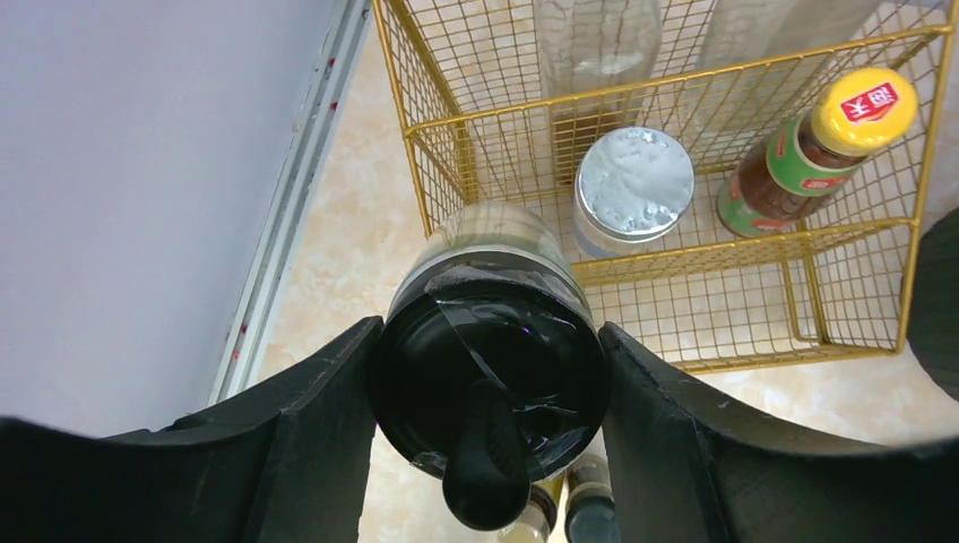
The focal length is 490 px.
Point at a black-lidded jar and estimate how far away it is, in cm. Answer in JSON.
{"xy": [491, 368], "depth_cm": 12.4}
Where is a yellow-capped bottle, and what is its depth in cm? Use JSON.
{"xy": [797, 166], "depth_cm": 23.0}
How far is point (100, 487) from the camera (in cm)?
4.5
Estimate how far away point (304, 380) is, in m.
0.096
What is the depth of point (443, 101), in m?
0.373
